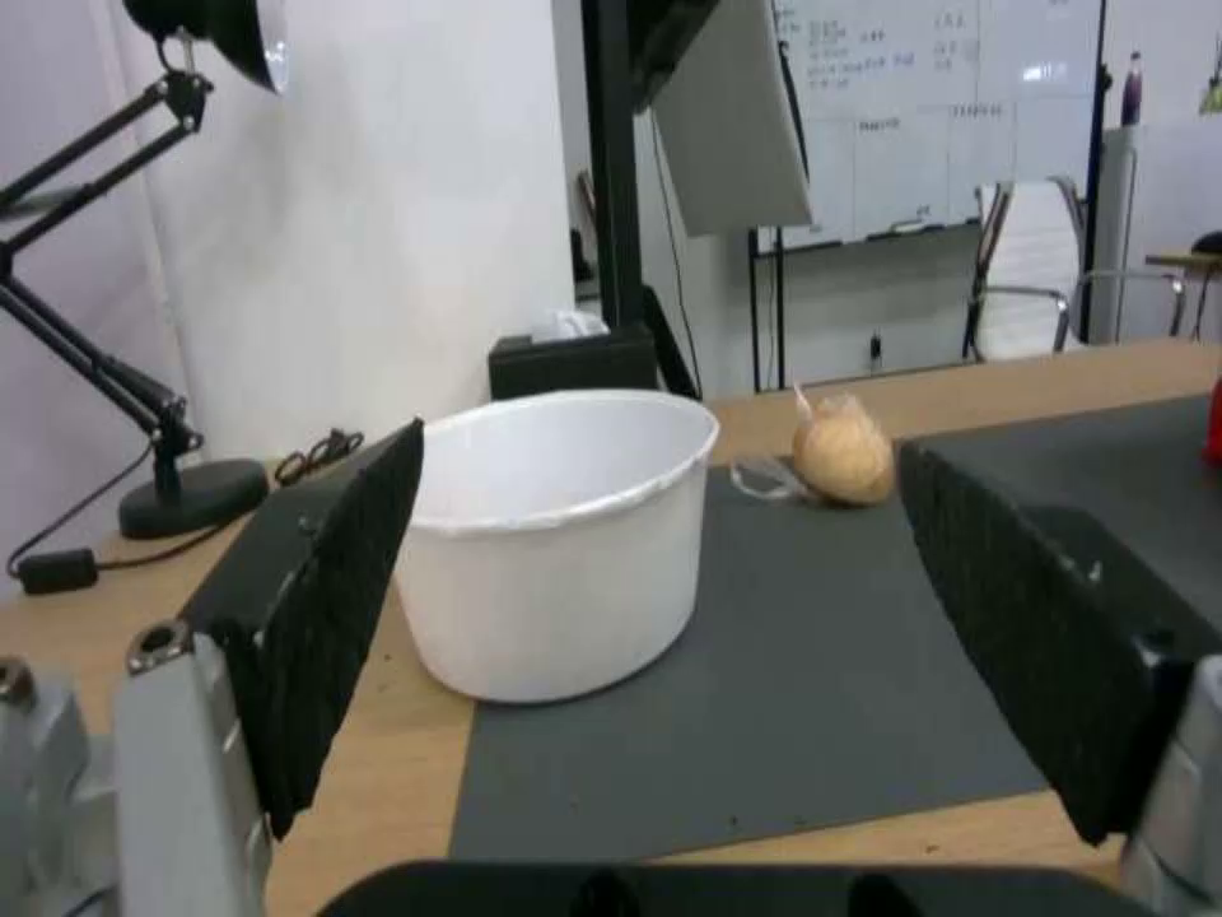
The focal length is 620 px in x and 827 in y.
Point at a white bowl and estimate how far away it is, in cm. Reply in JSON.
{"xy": [549, 568], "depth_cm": 30.8}
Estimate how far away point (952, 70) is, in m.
2.81
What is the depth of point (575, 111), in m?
2.80
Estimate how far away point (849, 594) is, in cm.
40.4
